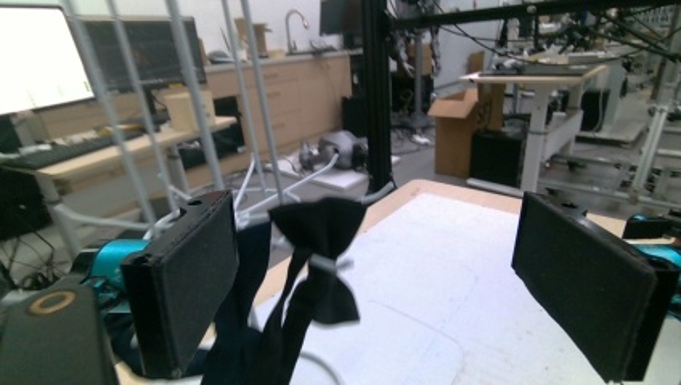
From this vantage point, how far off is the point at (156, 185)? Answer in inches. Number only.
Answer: 72
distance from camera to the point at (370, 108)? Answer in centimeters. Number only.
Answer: 153
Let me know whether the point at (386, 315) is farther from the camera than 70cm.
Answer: No.
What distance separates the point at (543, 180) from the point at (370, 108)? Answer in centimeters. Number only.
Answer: 129
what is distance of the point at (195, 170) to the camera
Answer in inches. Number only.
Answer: 102
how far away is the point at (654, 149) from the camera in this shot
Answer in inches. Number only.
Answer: 68
